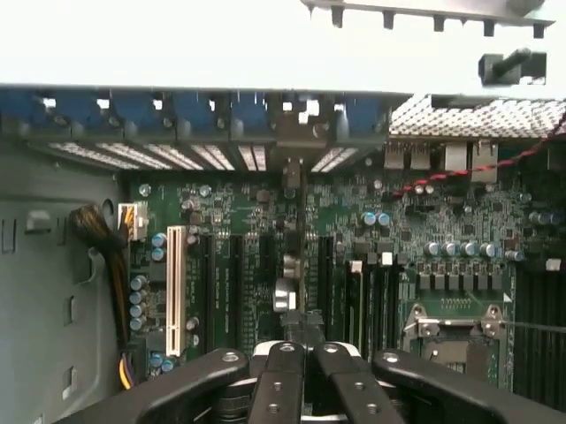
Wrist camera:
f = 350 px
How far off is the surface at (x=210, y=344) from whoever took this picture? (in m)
It's roughly 0.241 m from the lens.

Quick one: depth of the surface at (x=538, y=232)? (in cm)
I'd estimate 25.0 cm.

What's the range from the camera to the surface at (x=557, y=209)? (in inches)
About 9.9 in from the camera.

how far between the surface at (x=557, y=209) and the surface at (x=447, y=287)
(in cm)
10.0 cm

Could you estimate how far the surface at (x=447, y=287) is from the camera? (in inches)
Estimated at 9.6 in.

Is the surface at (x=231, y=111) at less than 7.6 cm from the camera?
no

